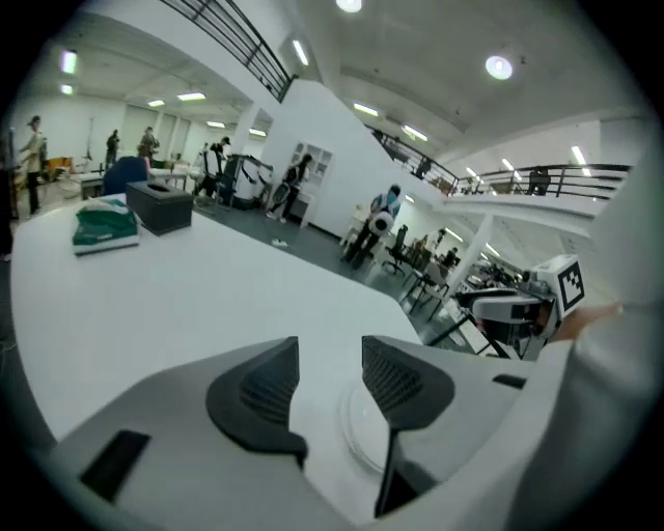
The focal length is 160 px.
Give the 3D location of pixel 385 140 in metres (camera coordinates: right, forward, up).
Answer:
(2.024, 4.701, 4.491)

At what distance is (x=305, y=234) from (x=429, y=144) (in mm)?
8814

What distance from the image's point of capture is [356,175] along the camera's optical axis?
358.8 centimetres

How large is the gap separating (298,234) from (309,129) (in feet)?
9.079

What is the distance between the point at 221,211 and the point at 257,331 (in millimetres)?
3174

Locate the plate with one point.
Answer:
[358, 424]

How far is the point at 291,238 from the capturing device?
2.859m

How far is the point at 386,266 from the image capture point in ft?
13.286

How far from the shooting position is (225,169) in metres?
2.531

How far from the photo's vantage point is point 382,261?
414.0 centimetres

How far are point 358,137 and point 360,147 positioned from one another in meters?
0.276

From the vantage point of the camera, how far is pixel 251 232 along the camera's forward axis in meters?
2.323

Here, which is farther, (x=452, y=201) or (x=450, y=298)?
(x=452, y=201)

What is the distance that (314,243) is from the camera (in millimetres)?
3164

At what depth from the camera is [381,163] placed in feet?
11.384

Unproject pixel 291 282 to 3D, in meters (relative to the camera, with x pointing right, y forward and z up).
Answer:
(-0.096, 0.377, -0.049)

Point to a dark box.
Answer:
(159,206)

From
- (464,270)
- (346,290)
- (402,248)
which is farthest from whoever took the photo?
(402,248)

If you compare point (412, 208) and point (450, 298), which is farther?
point (412, 208)
